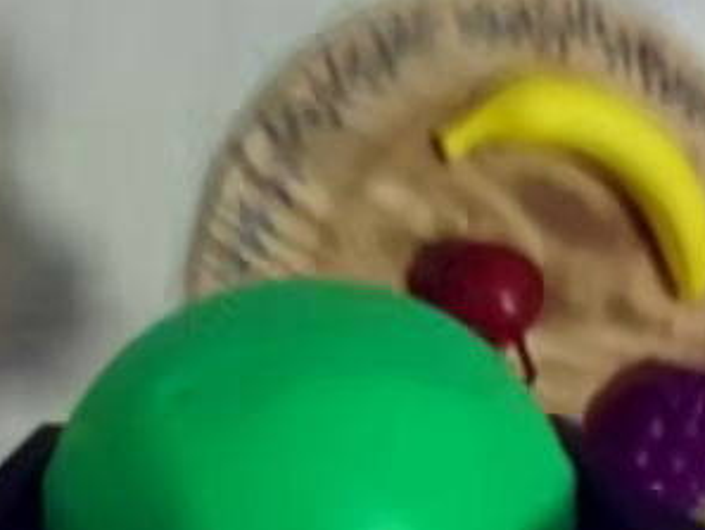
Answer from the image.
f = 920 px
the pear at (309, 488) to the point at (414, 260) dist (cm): 33.7
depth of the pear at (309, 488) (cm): 9.2
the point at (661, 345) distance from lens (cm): 45.9
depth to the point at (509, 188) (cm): 43.8
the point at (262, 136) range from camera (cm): 40.1
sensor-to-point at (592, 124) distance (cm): 41.2
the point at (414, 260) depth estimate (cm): 42.7
